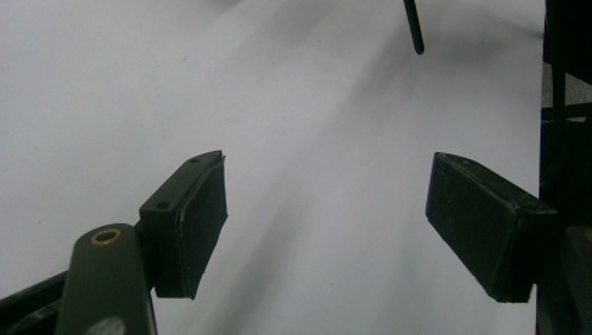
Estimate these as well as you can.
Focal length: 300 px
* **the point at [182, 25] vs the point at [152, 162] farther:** the point at [182, 25]
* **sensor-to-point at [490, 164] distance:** 212 millimetres
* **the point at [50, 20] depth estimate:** 212 millimetres
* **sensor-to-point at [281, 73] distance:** 224 millimetres
